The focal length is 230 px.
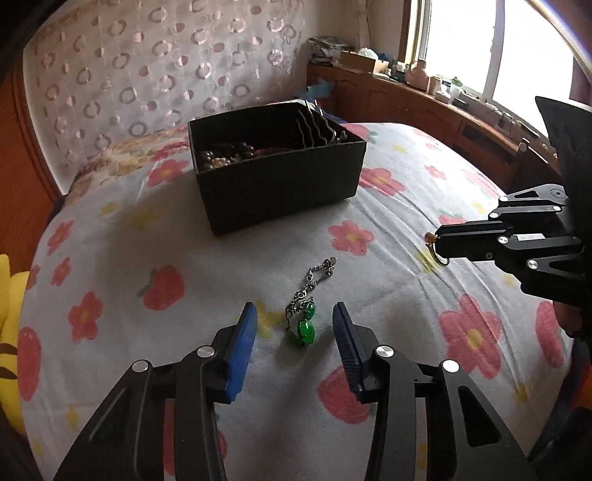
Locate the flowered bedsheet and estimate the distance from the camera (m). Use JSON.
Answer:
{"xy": [407, 192], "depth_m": 0.213}

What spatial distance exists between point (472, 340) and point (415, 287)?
6.1cm

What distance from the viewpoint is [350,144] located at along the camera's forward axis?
15.0 cm

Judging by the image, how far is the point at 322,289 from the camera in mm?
141

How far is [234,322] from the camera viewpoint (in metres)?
0.125

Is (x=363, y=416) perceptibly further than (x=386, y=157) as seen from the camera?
No

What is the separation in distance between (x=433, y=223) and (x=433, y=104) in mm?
1302

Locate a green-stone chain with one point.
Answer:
(304, 303)

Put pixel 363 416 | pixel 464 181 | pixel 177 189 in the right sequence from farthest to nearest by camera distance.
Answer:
1. pixel 464 181
2. pixel 177 189
3. pixel 363 416

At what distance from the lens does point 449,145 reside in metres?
0.985

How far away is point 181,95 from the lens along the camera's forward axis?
52.50 inches

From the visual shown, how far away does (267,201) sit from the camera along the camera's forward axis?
160 millimetres

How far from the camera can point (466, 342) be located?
0.114m

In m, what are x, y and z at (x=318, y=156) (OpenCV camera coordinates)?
(0.016, -0.066, 0.147)

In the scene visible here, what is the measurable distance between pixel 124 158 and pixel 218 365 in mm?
1133

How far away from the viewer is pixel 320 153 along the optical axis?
146 mm

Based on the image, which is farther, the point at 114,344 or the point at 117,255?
the point at 117,255

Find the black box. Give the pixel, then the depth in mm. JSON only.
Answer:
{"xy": [278, 185], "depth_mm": 153}

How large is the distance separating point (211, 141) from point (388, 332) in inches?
9.34

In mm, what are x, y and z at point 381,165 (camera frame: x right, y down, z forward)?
(103, -104, 247)
